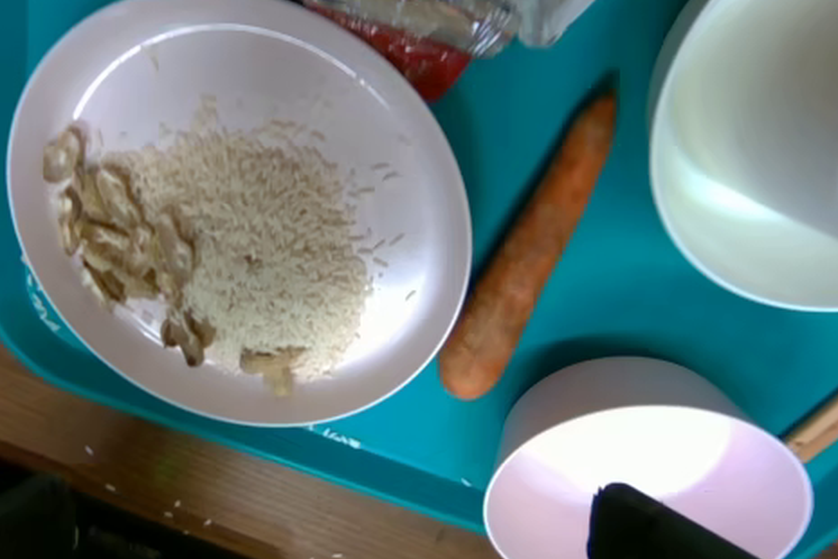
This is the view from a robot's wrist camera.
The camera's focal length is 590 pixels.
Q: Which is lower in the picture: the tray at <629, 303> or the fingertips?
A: the fingertips
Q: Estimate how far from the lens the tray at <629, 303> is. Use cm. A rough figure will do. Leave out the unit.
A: 24
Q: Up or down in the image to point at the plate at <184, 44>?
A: up
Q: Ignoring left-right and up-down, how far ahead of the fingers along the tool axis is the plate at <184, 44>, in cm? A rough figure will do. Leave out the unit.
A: 16
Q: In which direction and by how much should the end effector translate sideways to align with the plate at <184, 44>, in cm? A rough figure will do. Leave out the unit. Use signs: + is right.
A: -5
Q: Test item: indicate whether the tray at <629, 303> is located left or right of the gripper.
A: right
